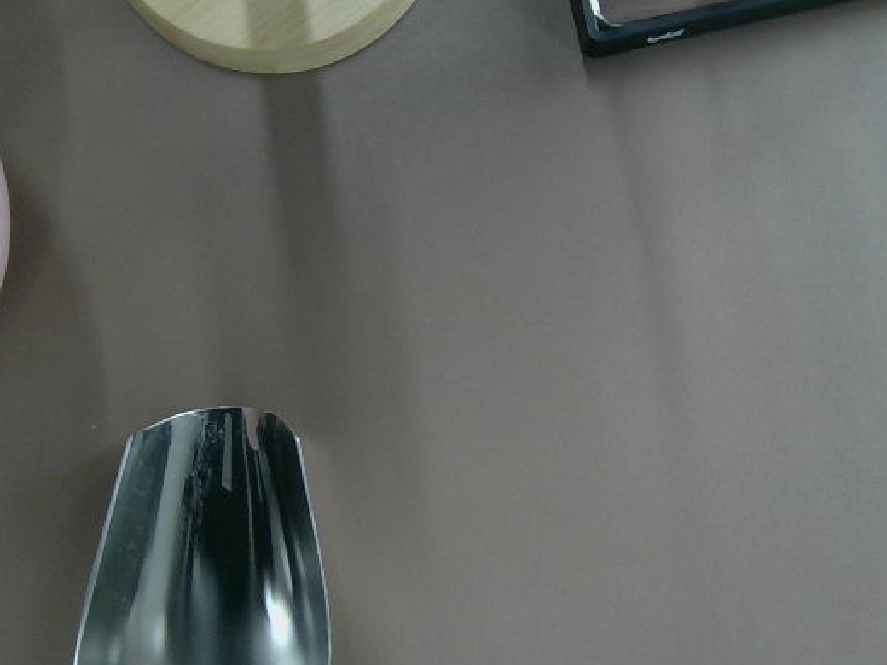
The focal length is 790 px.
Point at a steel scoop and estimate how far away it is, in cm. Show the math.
Position in the image: (203, 647)
Opposite edges: (89, 585), (327, 631)
Size in the image = √((327 − 89)² + (631 − 585)²) = 242 px
Physical size ≈ 9.5 cm
Distance from the camera = focal length × physical size ÷ size in the image = 790 × 9.5 ÷ 242 = 31.0 cm
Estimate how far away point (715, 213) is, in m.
0.349
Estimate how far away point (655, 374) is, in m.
0.348
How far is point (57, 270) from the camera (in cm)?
34.5
